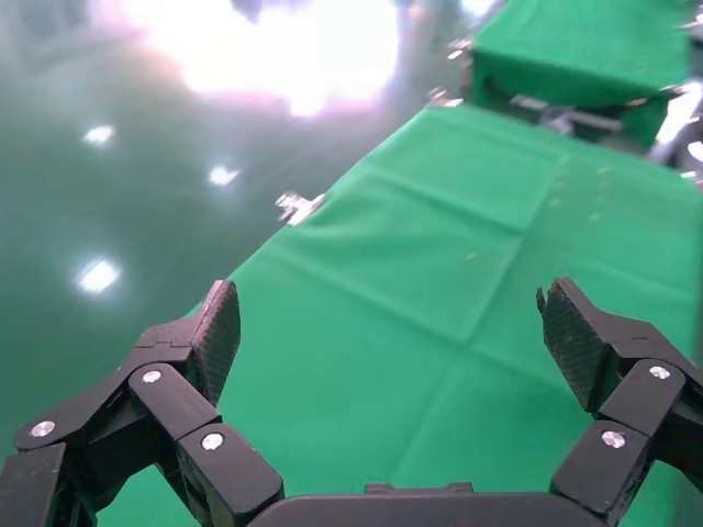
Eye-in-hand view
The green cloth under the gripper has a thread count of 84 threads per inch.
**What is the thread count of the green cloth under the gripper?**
84 threads per inch

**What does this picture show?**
It shows an open black gripper above a surface covered with a green cloth, with a shiny floor beside it.

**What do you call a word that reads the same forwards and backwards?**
A word that reads the same in both directions is called a palindrome.

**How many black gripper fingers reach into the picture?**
Two black gripper fingers are visible, one on each side.

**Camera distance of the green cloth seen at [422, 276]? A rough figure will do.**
70 centimeters.

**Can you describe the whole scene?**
An open black gripper is in the foreground, facing a creased green cloth spread over a flat surface. Metal clips are visible along the cloth's edge, and another green-covered surface is blurry in the background. To the left, a glossy dark green floor reflects bright lights.

